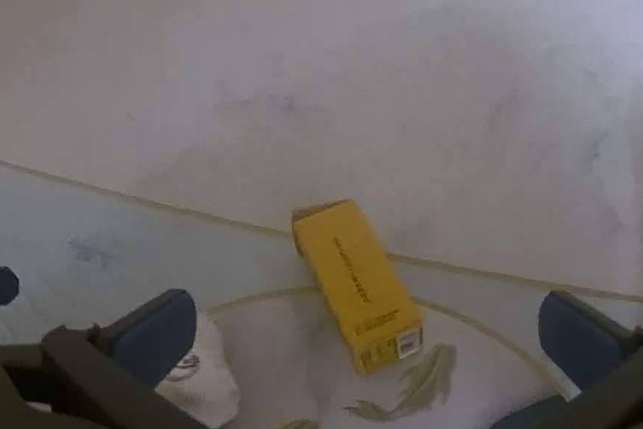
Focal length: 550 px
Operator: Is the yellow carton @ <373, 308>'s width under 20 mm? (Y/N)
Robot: N
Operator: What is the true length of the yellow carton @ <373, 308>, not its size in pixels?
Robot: about 78 mm
